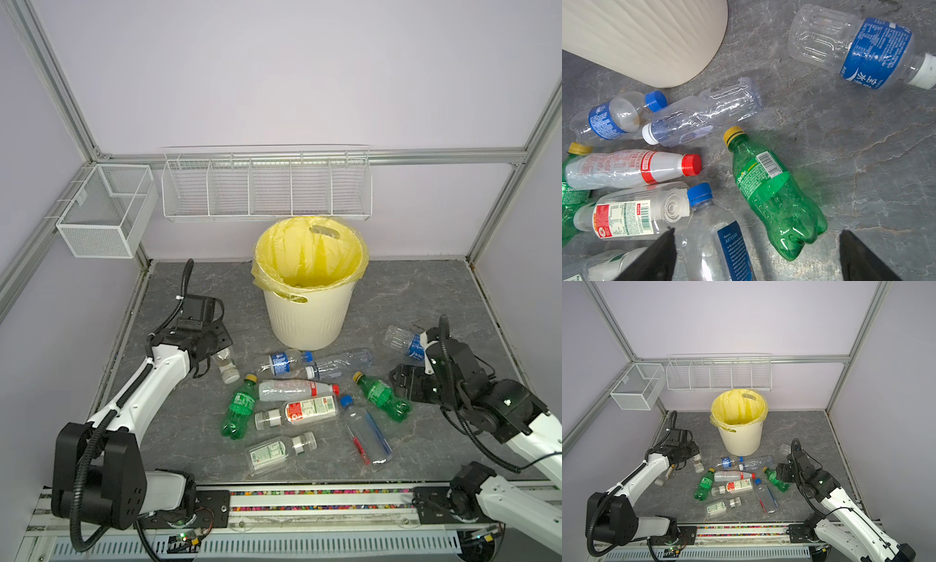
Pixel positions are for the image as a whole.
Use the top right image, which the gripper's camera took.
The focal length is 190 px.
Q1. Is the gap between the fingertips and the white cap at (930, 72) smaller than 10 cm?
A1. no

